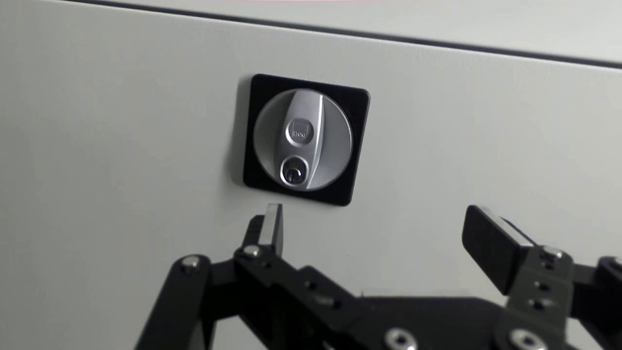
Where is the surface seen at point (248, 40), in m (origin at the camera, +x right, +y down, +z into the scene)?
(-0.045, -0.105, 0.260)

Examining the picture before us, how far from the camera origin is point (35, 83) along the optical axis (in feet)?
1.002

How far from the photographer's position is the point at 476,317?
3.22 inches

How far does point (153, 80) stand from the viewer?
0.922 feet

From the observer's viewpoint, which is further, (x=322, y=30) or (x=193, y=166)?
(x=193, y=166)

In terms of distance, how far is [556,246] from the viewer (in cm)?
24.8

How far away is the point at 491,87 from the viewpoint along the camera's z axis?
0.235 meters

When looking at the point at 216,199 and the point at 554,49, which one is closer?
the point at 554,49

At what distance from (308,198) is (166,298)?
0.615ft

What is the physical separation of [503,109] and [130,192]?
1.042ft

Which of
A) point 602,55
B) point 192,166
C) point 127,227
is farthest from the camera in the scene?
point 127,227

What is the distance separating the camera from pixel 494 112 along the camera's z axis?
9.34 inches

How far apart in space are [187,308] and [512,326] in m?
0.078

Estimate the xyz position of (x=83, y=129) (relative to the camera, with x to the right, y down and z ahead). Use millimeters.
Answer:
(-203, -42, 304)

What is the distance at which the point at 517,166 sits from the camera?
0.242 meters

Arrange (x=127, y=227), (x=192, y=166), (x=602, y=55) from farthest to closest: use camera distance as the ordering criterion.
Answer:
(x=127, y=227) > (x=192, y=166) > (x=602, y=55)

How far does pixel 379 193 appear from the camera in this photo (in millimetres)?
265

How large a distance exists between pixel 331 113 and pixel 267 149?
5.9 cm

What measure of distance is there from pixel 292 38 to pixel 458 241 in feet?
0.670

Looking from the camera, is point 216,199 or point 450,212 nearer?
point 450,212

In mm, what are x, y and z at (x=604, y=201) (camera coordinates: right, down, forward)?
(212, 19, 236)

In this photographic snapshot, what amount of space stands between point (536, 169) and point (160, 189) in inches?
12.00

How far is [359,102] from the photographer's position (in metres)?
0.250
